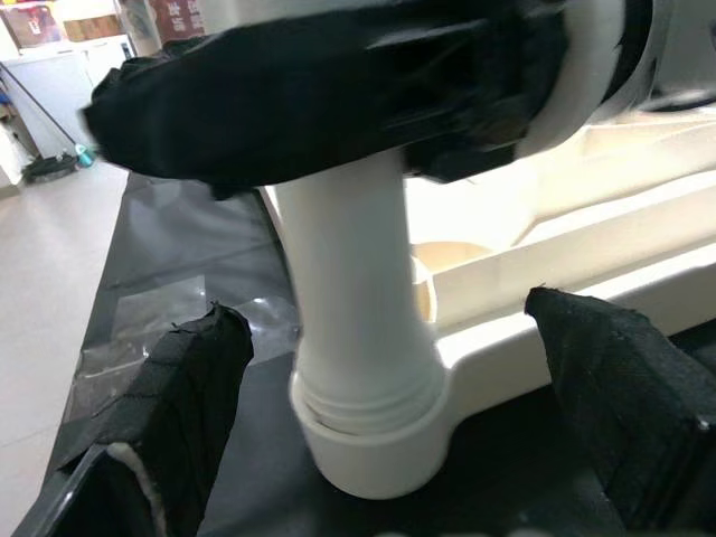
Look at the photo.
Query: closer to camera: the surface at (179, 314) or the surface at (207, 484)?
Result: The surface at (207, 484).
Query: Determine whether the surface at (413, 301) or the surface at (565, 122) is closer to the camera.
Result: The surface at (565, 122).
Query: Looking at this photo, is the surface at (377, 394) farther from the camera than the surface at (267, 464)?
Result: No.
Query: What is the depth value of the surface at (346, 464)? Give it in centimeters.
Result: 16.1 centimeters.
Query: Can you estimate how far the surface at (267, 464) is from the surface at (207, 484)? Give it in centimeters.
Result: 11.7 centimeters.
Query: Give an estimate of the distance between the surface at (179, 314) and the surface at (413, 301). Give it in centimeters.
Result: 19.6 centimeters.
